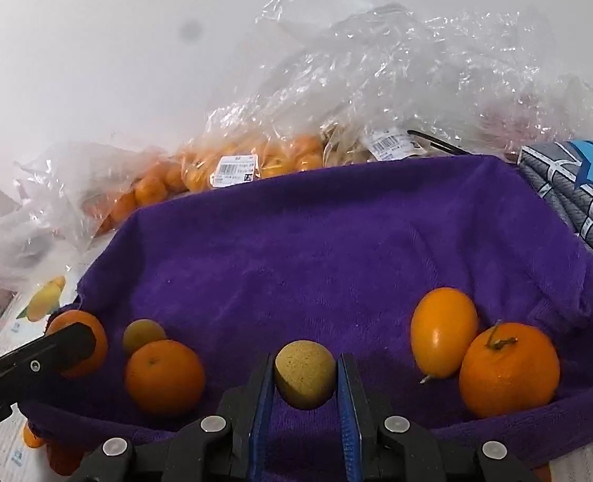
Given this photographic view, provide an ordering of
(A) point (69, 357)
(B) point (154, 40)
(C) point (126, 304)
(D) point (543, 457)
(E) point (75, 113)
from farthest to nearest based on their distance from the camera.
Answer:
(E) point (75, 113) > (B) point (154, 40) > (C) point (126, 304) > (A) point (69, 357) > (D) point (543, 457)

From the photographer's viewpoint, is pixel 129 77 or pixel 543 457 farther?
pixel 129 77

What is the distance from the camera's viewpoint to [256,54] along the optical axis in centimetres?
35.0

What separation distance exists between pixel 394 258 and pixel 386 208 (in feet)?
0.186

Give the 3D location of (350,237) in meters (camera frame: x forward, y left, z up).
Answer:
(0.228, -0.038, 0.003)

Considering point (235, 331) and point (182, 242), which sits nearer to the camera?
point (235, 331)

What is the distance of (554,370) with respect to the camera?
0.275ft

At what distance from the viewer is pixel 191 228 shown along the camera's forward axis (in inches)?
10.62

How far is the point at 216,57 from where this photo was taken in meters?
0.359

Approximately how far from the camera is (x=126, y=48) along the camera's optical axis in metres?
0.356

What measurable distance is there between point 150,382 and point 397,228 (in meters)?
0.184

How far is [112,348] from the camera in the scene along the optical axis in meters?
0.190

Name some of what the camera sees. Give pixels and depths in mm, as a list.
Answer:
- purple towel (325, 259): 215 mm
- small yellowish fruit (304, 381): 101 mm

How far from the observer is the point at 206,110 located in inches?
15.57

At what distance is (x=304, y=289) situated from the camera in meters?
0.196

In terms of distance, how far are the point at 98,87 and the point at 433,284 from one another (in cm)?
51.5

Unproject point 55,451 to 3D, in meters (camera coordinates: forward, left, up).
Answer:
(0.120, 0.145, -0.117)

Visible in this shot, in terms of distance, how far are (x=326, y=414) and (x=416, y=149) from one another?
0.235m
